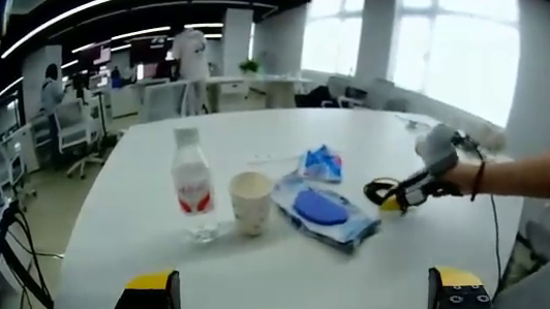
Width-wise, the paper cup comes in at 0.053 m.
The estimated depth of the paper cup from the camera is 0.325 m.
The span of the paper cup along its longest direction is 0.099 m.
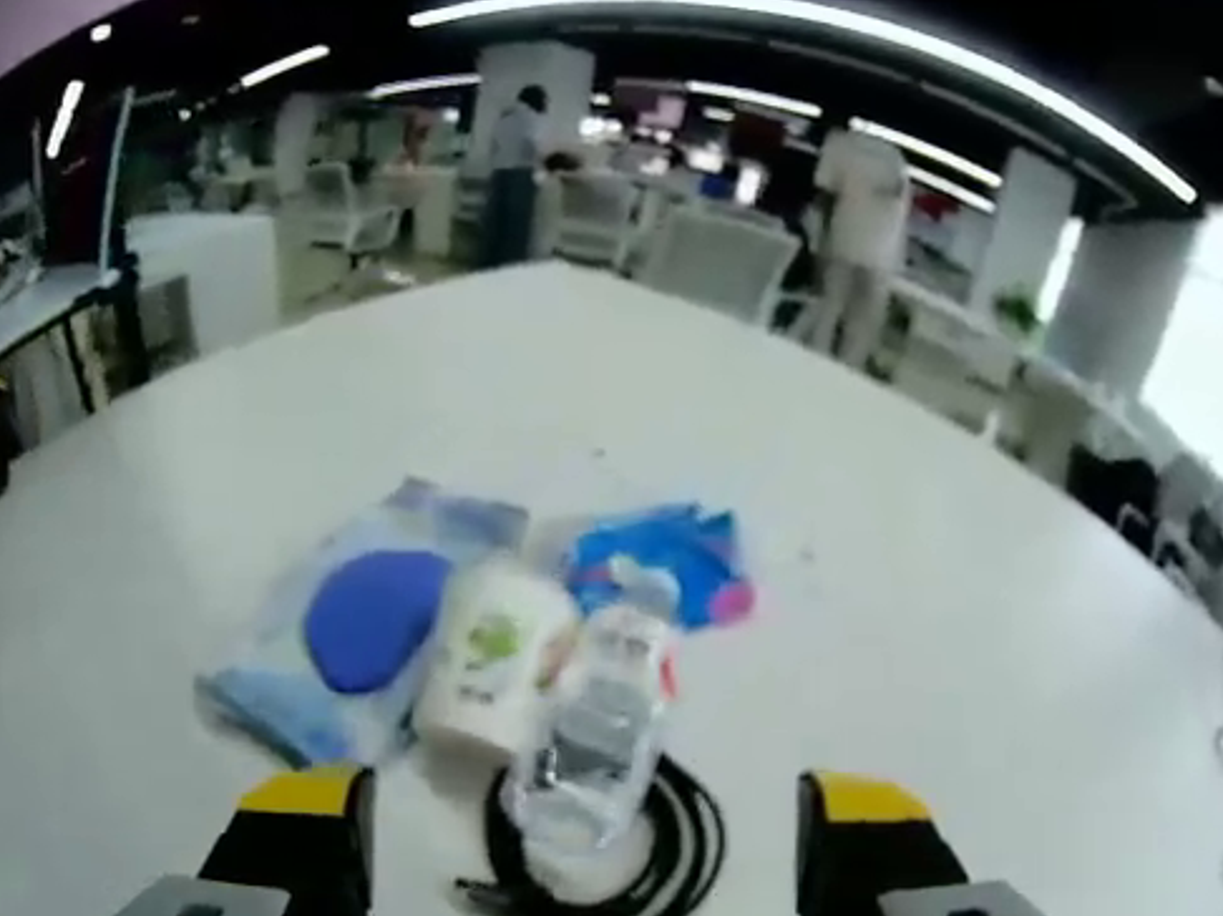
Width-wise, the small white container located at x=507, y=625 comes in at 0.056 m.
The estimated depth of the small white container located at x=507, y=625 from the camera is 0.233 m.
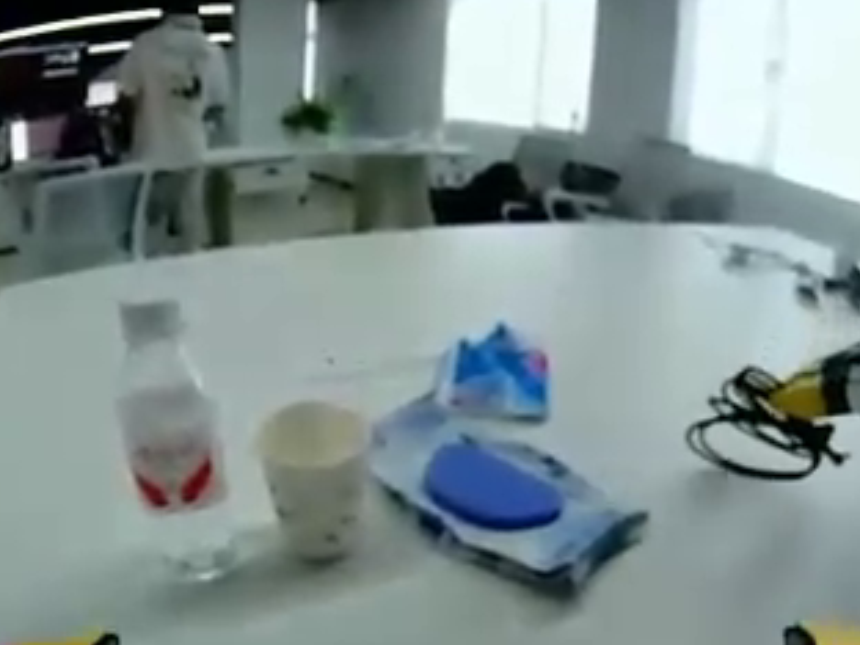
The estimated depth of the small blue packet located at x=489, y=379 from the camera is 0.521 m.
